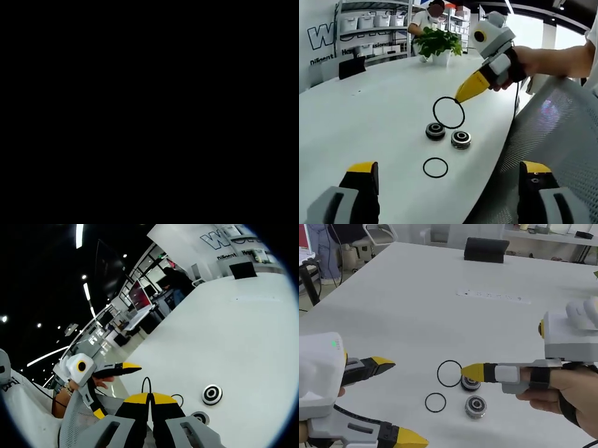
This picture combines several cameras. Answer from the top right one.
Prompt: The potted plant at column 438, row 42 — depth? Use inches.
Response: About 31.9 inches from the camera.

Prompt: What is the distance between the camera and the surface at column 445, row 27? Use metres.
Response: It's about 3.384 metres away.

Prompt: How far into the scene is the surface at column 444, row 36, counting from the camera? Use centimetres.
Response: I'd estimate 80.9 centimetres.

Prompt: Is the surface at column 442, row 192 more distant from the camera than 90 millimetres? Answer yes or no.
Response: Yes.

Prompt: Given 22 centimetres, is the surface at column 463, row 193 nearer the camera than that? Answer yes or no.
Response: Yes.

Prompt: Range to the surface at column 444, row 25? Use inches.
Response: 131.3 inches from the camera.

